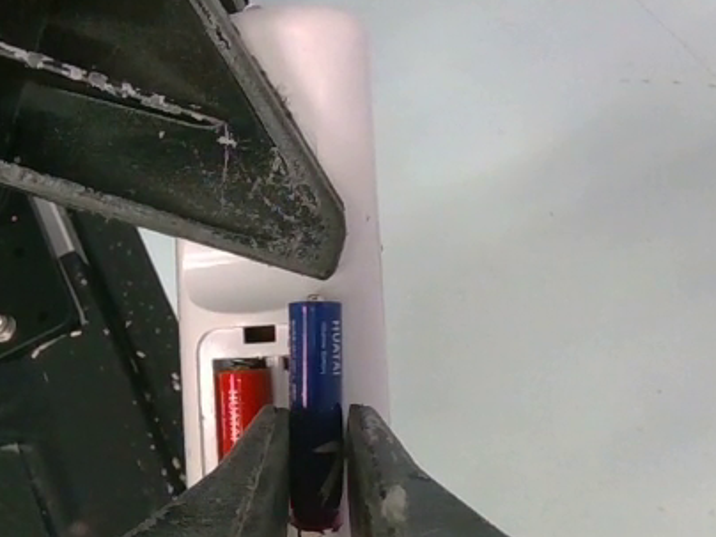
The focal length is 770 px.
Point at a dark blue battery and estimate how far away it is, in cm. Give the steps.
Position in the image: (318, 442)
Endpoints: (316, 302), (316, 530)
Apparent size = 530 - 302 = 228 px
Physical size ≈ 4.1 cm
Distance = focal length × physical size / apparent size = 770 × 4.1 / 228 = 13.8 cm
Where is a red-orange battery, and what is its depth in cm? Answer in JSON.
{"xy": [245, 376], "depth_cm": 15.1}
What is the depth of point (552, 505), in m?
0.334
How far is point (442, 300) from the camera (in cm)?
37.2
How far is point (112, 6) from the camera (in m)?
0.151
